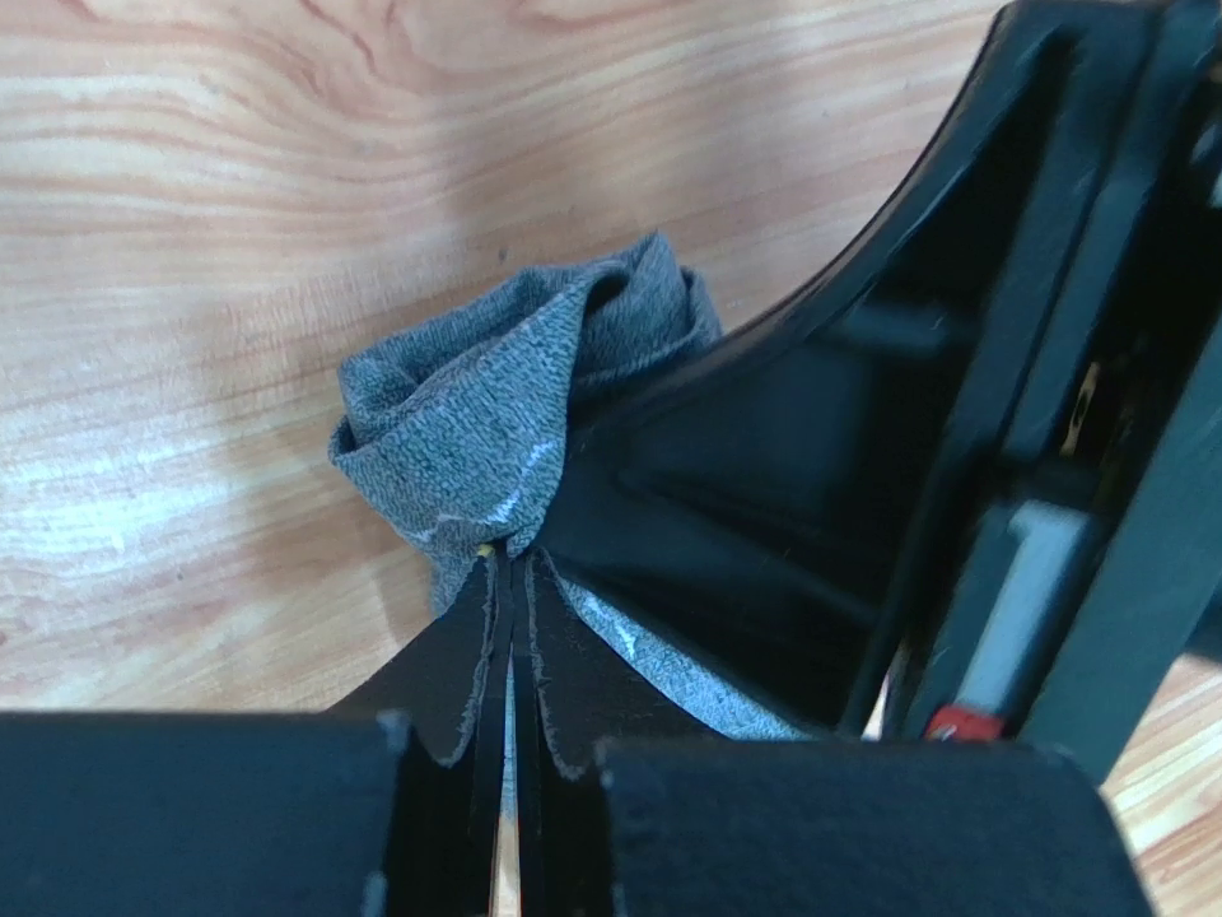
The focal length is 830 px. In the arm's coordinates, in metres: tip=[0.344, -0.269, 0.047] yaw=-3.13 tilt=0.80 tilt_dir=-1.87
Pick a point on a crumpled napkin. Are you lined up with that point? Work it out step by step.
Crumpled napkin: at (503, 410)
Going straight down, the gripper lands at: (465, 532)
Error right in the picture ≈ -0.004 m
Error up in the picture ≈ 0.030 m
Picture right, in the arm's axes = (cos(yaw), sin(yaw)) = (cos(-3.13), sin(-3.13)) = (-1.000, -0.012)
Picture up, in the arm's axes = (-sin(yaw), cos(yaw)) = (0.012, -1.000)
Move = error right × picture right + error up × picture up = -0.004 × (-1.000, -0.012) + 0.030 × (0.012, -1.000) = (0.004, -0.030) m
Goal = tip + move = (0.344, -0.269) + (0.004, -0.030) = (0.348, -0.299) m
Distance to move = √(0.004² + (-0.030)²) = 0.030 m
Lined up (within 0.02 m)? 0.030 ≥ 0.02, so no
